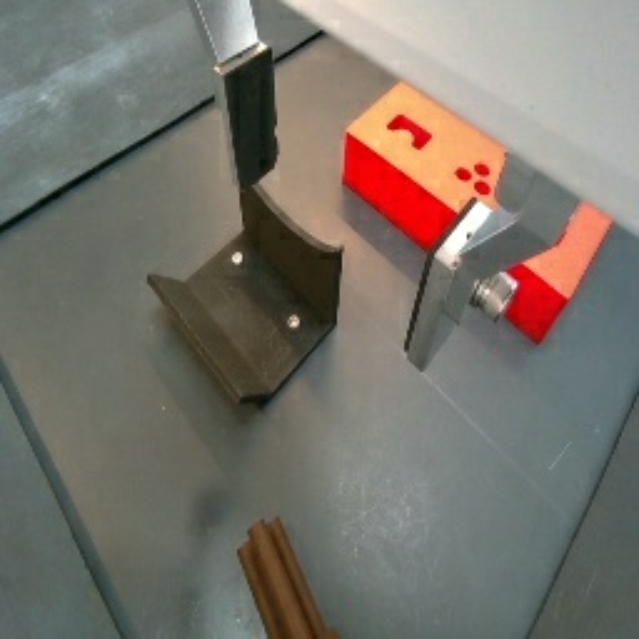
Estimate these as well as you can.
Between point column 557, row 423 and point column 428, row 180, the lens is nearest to point column 557, row 423.
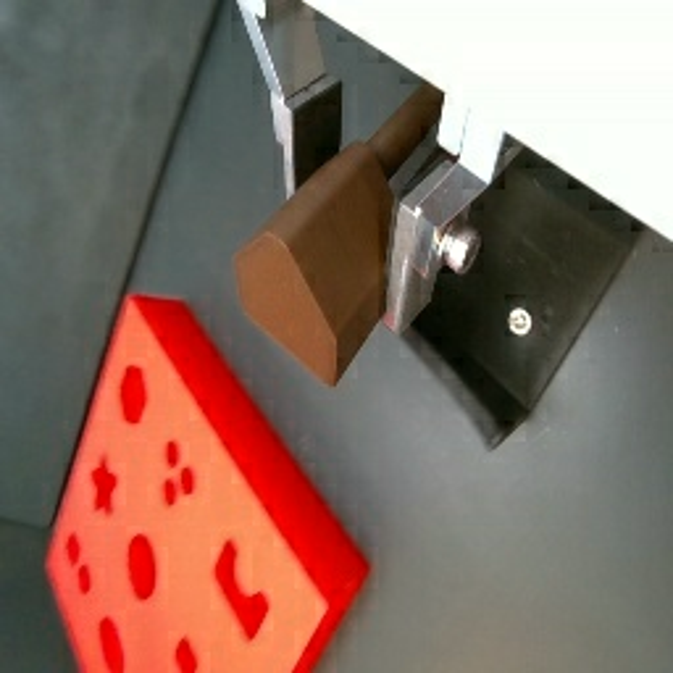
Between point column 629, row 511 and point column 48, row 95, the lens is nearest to point column 629, row 511.
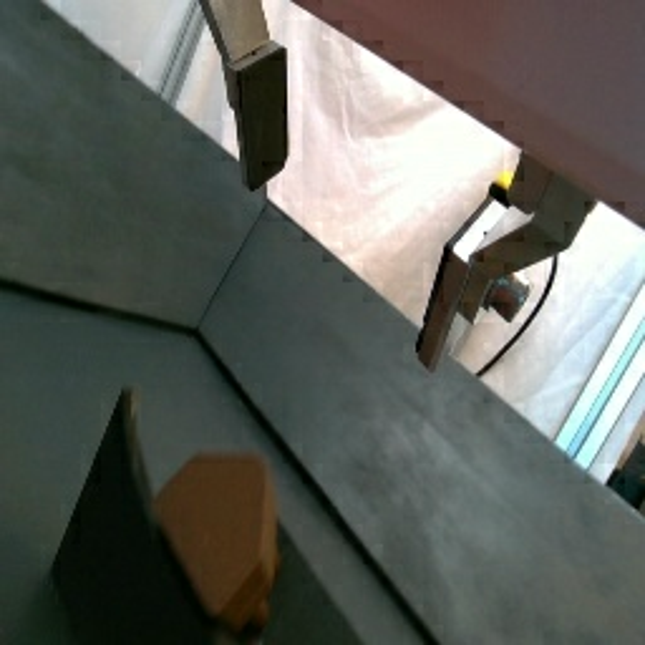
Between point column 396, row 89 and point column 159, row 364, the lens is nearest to point column 159, row 364.
